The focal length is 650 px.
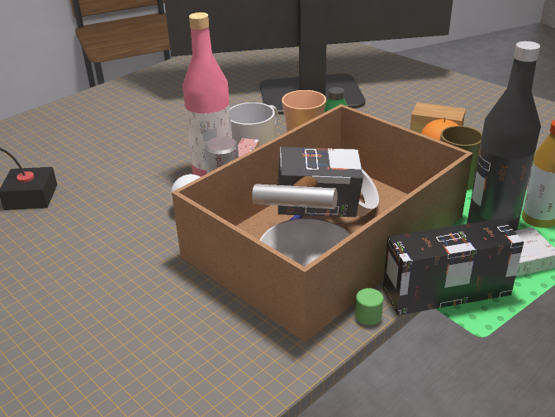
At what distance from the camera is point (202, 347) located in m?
0.846

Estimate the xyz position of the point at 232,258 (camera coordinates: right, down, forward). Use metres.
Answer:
(-0.062, 0.069, 0.890)

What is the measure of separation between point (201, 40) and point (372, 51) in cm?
74.9

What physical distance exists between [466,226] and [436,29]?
66.8 cm

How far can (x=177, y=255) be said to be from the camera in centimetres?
100.6

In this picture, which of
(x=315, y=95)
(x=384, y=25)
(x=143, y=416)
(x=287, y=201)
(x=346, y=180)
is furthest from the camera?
(x=384, y=25)

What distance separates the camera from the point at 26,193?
1.100 meters

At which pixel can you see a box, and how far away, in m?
(326, 174), 0.927 m

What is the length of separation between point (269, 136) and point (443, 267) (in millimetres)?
476

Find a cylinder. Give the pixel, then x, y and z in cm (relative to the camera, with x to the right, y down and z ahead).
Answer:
[369, 306], at (12.0, 12.8, 85.4)

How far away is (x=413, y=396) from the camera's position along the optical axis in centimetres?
176.2

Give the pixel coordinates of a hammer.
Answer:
(296, 194)

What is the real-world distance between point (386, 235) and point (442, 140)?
28.5cm

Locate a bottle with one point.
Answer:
[549,176]

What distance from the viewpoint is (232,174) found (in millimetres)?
1004

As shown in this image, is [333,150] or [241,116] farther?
[241,116]

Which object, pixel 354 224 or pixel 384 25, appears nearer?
pixel 354 224

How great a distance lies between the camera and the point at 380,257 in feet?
2.991

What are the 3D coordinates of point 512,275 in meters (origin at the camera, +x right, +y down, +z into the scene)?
(0.319, 0.091, 0.892)

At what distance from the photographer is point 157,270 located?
3.207 feet

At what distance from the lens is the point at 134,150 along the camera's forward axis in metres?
1.283
